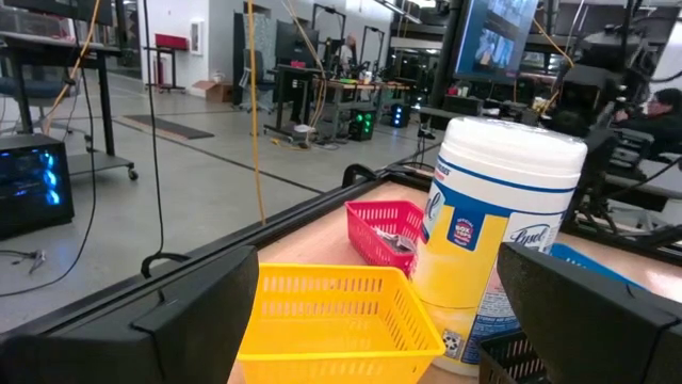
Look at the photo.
the yellow tray near (x=342, y=330) L-R distance from jaws - 12 mm left
TCP to the yellow tray near (x=342, y=330) along tool axis - 168 mm
